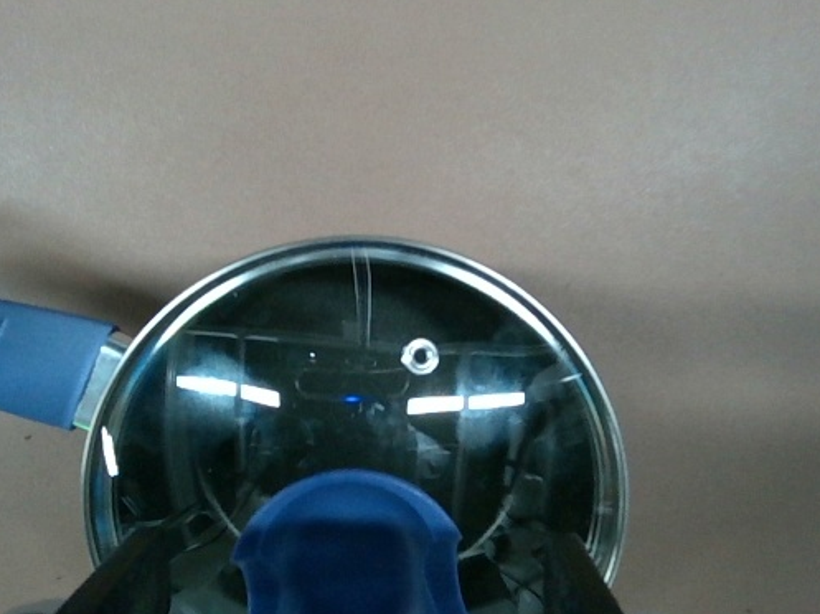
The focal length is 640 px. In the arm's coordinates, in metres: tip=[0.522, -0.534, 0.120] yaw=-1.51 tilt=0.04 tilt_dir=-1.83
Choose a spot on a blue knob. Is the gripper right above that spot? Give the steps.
Blue knob: at (347, 560)
Spot straight below the gripper: (357, 569)
Offset right in the image ~ -0.003 m
Offset up in the image ~ 0.004 m
Image right, in the arm's axes = (cos(yaw), sin(yaw)) = (cos(-1.51), sin(-1.51)) = (0.061, -0.998)
Image up, in the arm's axes = (-sin(yaw), cos(yaw)) = (0.998, 0.061)
Move = offset right * image right + offset up * image up = -0.003 * (0.061, -0.998) + 0.004 * (0.998, 0.061) = (0.004, 0.003) m
New position = tip + move = (0.522, -0.534) + (0.004, 0.003) = (0.526, -0.531) m
Length of the move = sqrt(0.004**2 + 0.003**2) = 0.005 m
Lined up (within 0.02 m)? 0.005 < 0.02, so yes
